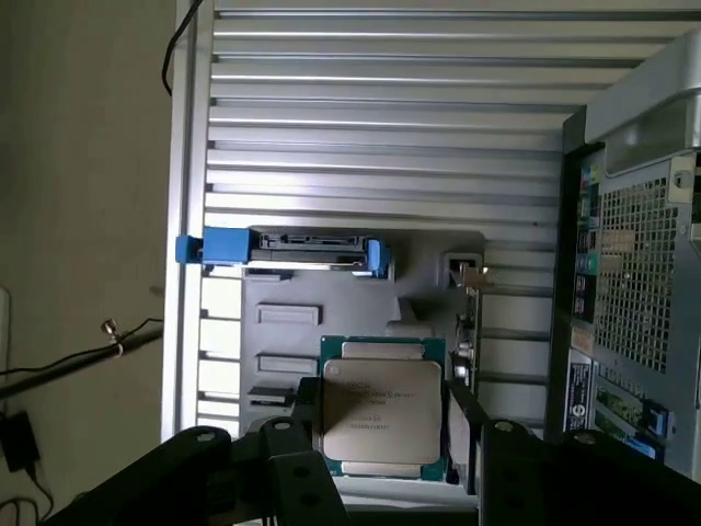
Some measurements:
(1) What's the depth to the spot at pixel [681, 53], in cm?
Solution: 21.2 cm
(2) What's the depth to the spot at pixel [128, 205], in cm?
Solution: 129.8 cm
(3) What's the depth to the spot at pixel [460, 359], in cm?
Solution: 31.1 cm
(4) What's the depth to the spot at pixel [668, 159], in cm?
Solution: 23.3 cm
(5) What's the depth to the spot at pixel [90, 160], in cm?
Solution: 131.5 cm
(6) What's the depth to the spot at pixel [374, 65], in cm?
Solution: 38.4 cm
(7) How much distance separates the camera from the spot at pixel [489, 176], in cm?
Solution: 37.6 cm
